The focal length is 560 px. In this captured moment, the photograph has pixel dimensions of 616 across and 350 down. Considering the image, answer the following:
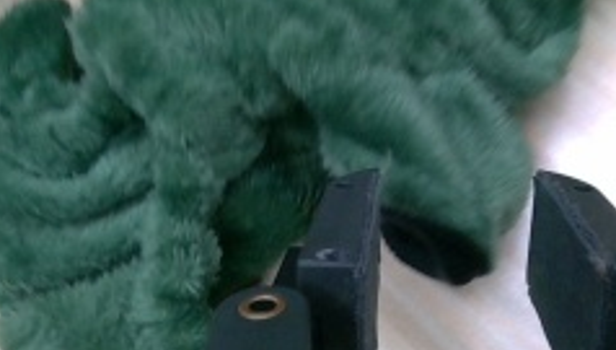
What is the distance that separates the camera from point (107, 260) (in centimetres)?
14.8

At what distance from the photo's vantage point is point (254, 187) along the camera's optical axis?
0.156m

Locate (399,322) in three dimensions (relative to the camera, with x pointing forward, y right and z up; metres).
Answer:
(0.160, 0.027, -0.043)

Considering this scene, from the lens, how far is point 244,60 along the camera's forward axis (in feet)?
0.493

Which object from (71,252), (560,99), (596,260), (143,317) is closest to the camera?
(596,260)

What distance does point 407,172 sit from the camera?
138mm

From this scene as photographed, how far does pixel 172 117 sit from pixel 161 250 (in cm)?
3.2

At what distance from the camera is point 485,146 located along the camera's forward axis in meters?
0.150

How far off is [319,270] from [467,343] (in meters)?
0.099

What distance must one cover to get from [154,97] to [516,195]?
0.321 feet

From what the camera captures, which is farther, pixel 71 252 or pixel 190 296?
pixel 71 252

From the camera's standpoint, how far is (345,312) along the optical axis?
0.070 meters

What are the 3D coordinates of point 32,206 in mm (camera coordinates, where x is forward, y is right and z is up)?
(155, -69, -8)

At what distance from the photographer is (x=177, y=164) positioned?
13.3cm

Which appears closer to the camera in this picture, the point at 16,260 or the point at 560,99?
the point at 16,260

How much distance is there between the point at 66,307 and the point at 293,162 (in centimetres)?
6.5

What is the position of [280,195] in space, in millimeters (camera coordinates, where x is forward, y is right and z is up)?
(160, -7, -6)

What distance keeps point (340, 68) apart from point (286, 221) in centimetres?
4.8

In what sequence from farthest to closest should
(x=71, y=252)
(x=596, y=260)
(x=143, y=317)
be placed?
(x=71, y=252)
(x=143, y=317)
(x=596, y=260)

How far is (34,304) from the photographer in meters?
0.146

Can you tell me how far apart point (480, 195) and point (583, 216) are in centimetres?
6.4

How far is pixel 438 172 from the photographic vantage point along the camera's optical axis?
0.137 metres

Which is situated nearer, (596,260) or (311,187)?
(596,260)
